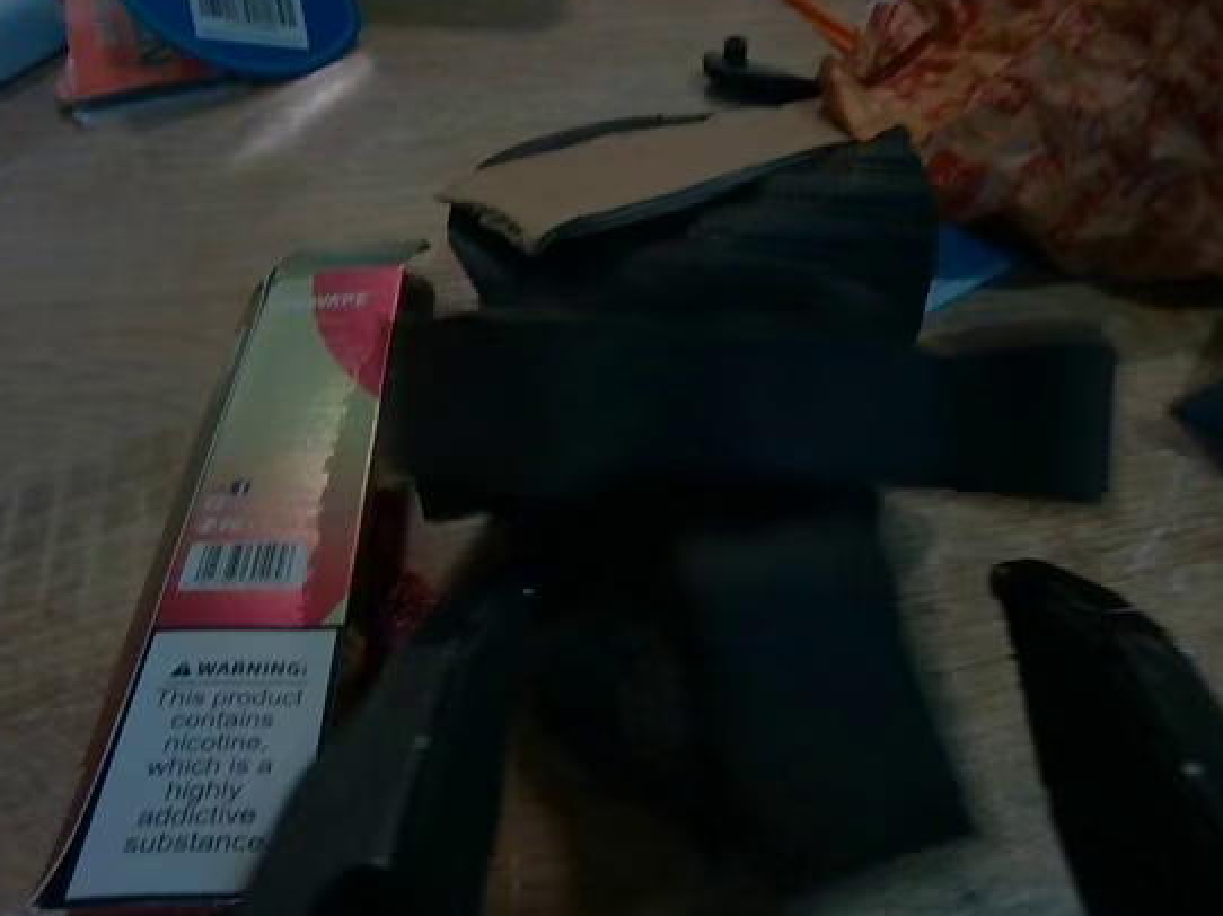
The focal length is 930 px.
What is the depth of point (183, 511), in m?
0.151
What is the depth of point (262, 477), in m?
0.155
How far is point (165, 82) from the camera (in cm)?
26.4
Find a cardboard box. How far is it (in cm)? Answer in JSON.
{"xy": [253, 637], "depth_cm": 13.6}
